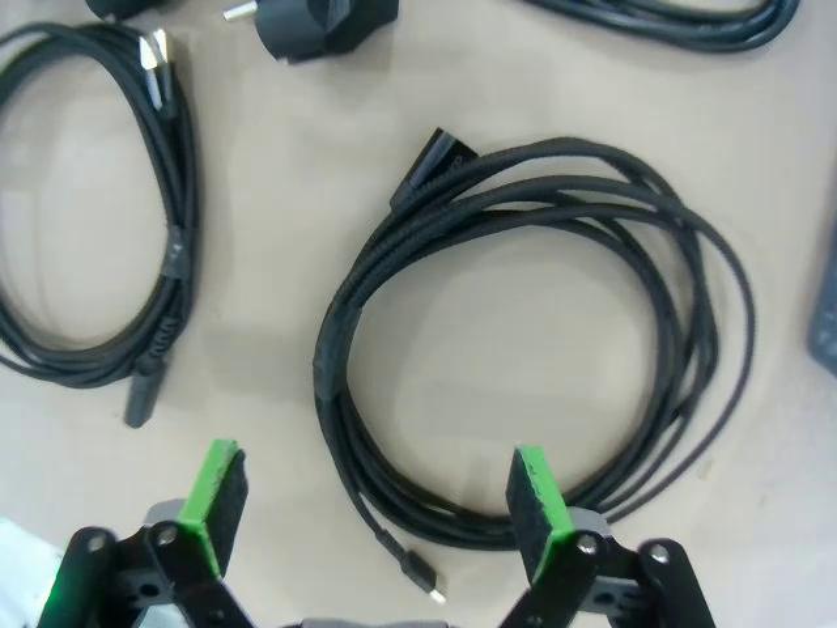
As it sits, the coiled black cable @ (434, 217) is two centimetres tall.
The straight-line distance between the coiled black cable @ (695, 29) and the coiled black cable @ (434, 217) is eleven centimetres.
